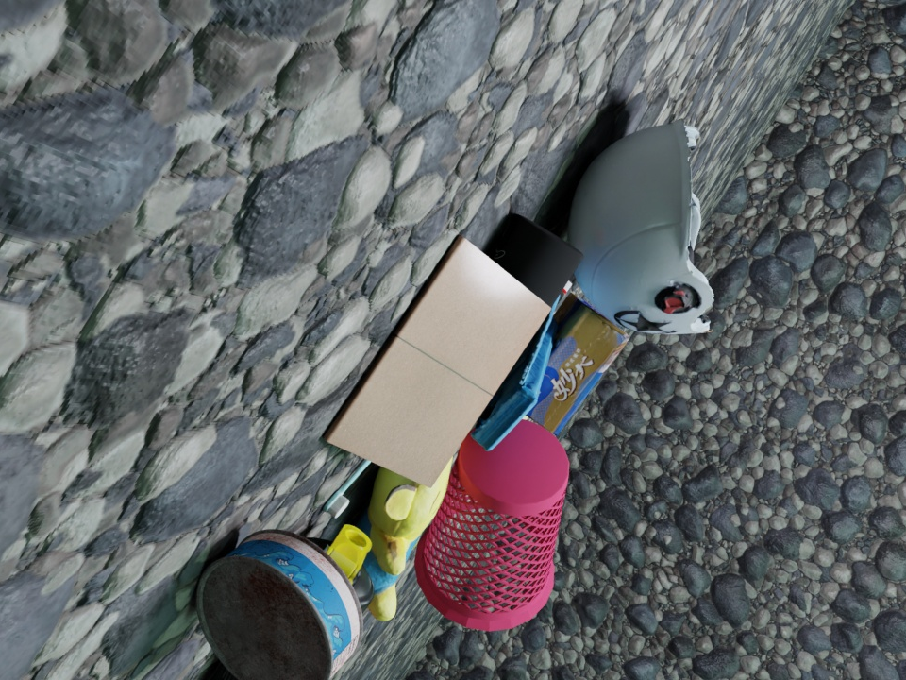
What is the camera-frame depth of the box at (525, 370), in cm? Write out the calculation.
Edge pixels: (564, 295), (472, 439)
Physical size across the line of sight ≈ 19.8 cm
Size in the image = √((564 − 472)² + (439 − 295)²) = 171 px
Focal length ≈ 870 px
Distance from the camera = focal length × physical size ÷ size in the image = 870 × 19.8 ÷ 171 = 100.7 cm
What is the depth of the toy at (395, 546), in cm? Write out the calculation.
Edge pixels: (452, 457), (386, 621)
Physical size across the line of sight ≈ 20.0 cm
Size in the image = √((452 − 386)² + (621 − 457)²) = 177 px
Distance from the camera = focal length × physical size ÷ size in the image = 870 × 20.0 ÷ 177 = 98.3 cm
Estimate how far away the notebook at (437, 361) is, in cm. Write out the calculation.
Edge pixels: (507, 270), (376, 464)
Physical size across the line of sight ≈ 21.3 cm
Size in the image = √((507 − 376)² + (464 − 270)²) = 234 px
Distance from the camera = focal length × physical size ÷ size in the image = 870 × 21.3 ÷ 234 = 79.2 cm
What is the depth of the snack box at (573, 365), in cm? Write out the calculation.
Edge pixels: (601, 315), (529, 418)
Physical size across the line of sight ≈ 16.6 cm
Size in the image = √((601 − 529)² + (418 − 315)²) = 126 px
Distance from the camera = focal length × physical size ÷ size in the image = 870 × 16.6 ÷ 126 = 114.6 cm
